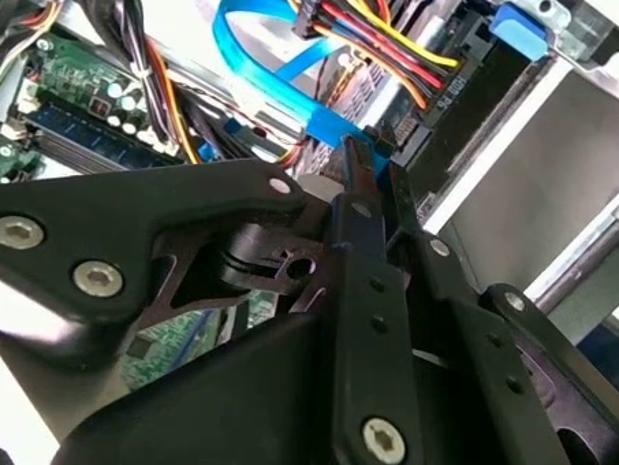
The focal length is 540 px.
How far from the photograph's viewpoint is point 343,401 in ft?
0.23

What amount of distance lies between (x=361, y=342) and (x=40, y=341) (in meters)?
0.04

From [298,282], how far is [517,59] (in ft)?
0.32

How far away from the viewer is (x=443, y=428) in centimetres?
8.3

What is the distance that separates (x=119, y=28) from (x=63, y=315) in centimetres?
20.0

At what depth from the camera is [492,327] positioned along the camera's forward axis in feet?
0.33

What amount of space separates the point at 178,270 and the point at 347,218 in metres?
0.04

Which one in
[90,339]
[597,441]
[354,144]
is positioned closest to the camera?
[90,339]

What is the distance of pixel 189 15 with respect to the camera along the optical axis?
301 millimetres

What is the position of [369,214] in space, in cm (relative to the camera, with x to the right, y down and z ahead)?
(1.4, -0.4, 12.3)

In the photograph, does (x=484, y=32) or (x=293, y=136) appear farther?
(x=293, y=136)

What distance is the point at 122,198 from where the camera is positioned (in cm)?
8.9

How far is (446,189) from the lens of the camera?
0.18 meters

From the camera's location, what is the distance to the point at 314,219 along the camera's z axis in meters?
0.12

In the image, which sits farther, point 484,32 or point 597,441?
point 484,32

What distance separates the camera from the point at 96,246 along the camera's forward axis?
0.254ft

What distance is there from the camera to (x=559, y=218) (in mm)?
222

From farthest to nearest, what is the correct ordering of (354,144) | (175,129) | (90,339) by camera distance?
1. (175,129)
2. (354,144)
3. (90,339)

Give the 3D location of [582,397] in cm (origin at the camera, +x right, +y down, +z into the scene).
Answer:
(5.1, 3.1, 10.1)

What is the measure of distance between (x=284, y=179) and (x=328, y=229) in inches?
0.57

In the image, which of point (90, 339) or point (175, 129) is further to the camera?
point (175, 129)

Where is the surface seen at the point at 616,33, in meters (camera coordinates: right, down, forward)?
(0.088, -0.057, 0.148)

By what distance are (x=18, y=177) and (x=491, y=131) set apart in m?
0.28
